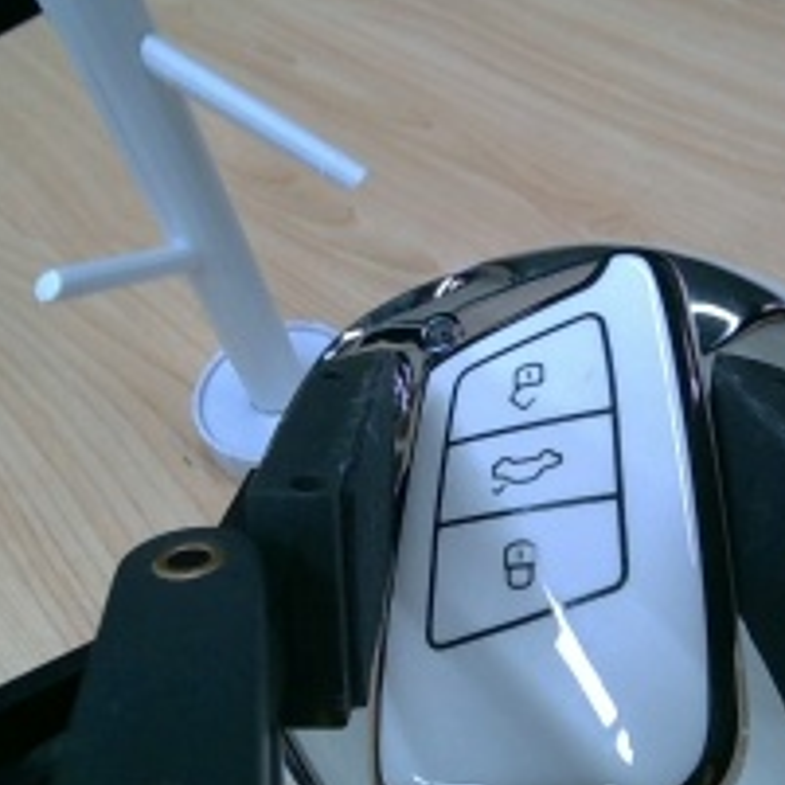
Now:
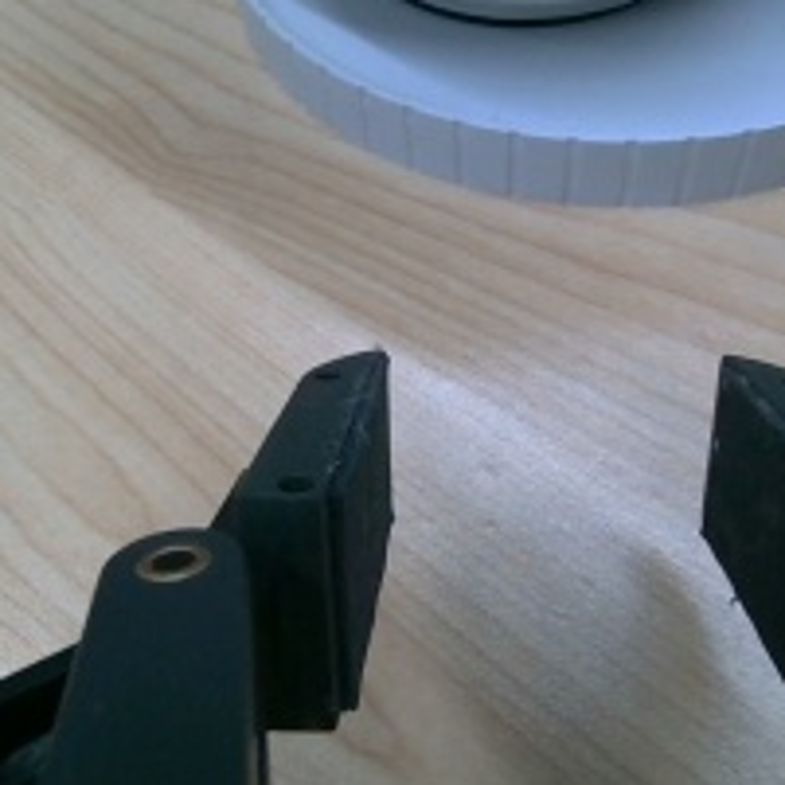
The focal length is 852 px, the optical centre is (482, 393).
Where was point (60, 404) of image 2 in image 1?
out of view
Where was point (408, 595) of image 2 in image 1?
out of view
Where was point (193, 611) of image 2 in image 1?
on the gripper
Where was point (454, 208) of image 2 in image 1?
out of view
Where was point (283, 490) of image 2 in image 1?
on the gripper
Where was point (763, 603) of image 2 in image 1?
on the gripper
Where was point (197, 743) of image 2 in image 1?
on the gripper
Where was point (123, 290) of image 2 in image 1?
out of view
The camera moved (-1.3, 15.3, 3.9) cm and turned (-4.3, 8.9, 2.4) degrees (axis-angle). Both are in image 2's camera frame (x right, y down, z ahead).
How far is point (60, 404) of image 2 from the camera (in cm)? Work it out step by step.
Match in image 1: out of view, so can't triangulate
Estimated depth ≈ 13.6 cm
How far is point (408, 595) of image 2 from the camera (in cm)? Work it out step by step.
Match in image 1: out of view, so can't triangulate
Estimated depth ≈ 11.9 cm
